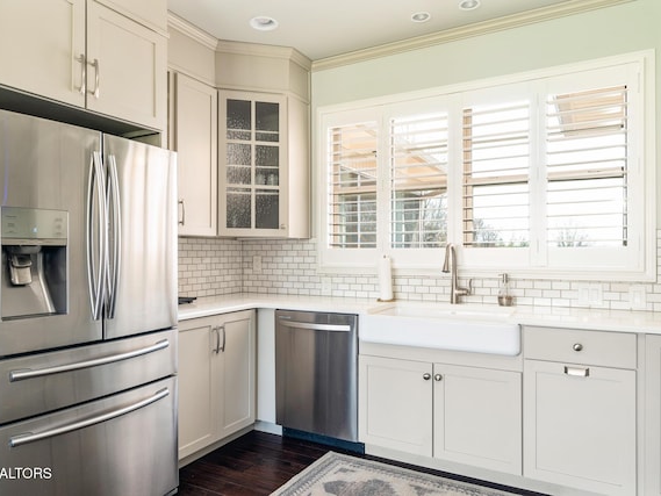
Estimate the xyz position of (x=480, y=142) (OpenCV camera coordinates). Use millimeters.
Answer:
(950, -671, 3272)

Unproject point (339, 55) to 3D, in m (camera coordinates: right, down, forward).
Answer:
(0.07, -1.40, 3.72)

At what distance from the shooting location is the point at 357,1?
294cm

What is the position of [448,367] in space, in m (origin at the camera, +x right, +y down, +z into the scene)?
(0.64, 0.64, 2.77)

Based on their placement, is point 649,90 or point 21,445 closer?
point 21,445

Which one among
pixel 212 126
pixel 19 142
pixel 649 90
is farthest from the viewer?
pixel 212 126

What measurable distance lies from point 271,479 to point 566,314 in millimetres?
1821

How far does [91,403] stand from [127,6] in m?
1.76

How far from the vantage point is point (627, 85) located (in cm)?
290

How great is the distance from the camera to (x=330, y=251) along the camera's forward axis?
3.80m

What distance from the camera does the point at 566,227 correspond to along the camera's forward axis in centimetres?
303

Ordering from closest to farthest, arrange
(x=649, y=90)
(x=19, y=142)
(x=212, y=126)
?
1. (x=19, y=142)
2. (x=649, y=90)
3. (x=212, y=126)

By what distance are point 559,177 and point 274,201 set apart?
1833 millimetres

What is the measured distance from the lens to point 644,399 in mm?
2355

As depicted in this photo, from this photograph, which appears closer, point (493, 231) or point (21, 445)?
point (21, 445)

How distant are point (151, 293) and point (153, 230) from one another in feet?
0.95

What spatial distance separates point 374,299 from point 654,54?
2180mm

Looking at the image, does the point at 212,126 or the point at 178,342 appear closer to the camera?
the point at 178,342

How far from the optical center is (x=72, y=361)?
2.00 m

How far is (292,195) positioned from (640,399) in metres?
2.38

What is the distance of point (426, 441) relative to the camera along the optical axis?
9.29 ft

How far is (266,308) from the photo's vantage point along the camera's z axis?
3327 mm

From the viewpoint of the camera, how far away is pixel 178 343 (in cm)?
270
